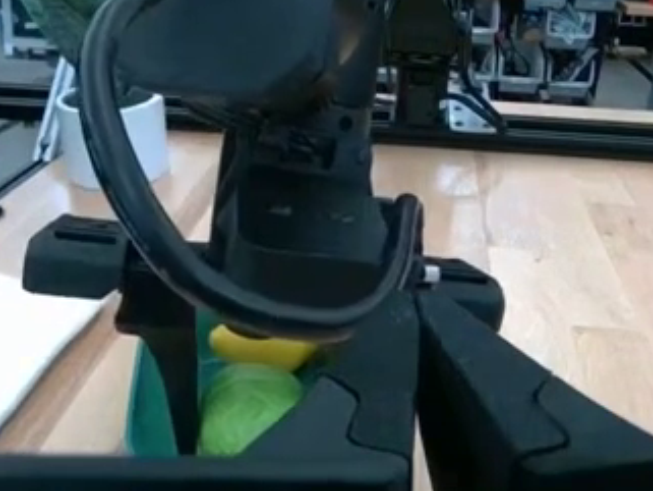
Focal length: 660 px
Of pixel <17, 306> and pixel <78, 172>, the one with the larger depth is pixel <78, 172>.
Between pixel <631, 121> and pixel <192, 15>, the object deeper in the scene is pixel <631, 121>.
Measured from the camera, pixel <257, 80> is seventeen centimetres away.
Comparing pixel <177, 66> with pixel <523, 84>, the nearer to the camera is pixel <177, 66>.
